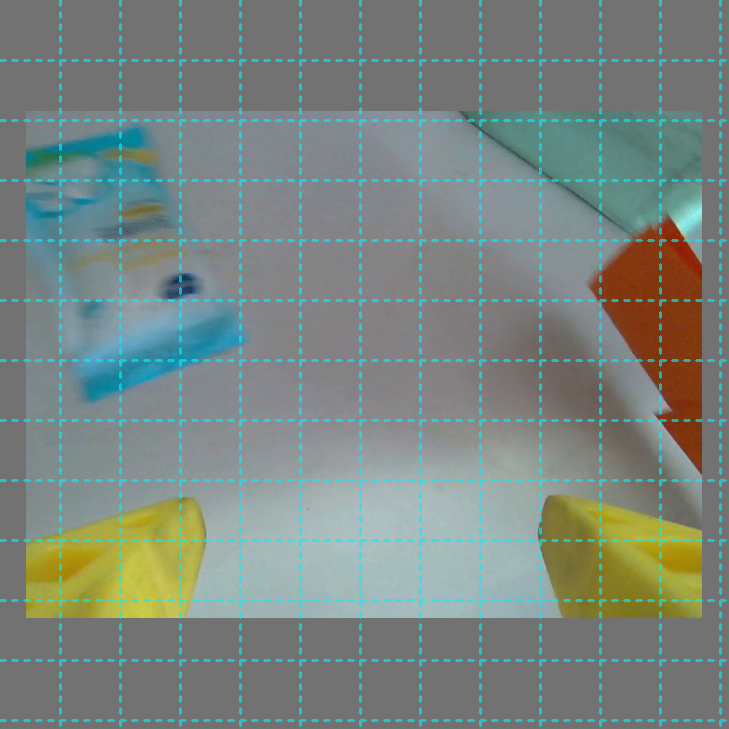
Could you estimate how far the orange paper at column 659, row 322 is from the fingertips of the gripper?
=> 9.1 inches
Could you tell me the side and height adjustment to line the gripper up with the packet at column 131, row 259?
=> Left by 5.8 inches; up by 0.8 inches
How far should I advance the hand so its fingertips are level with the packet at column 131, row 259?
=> 7.3 inches
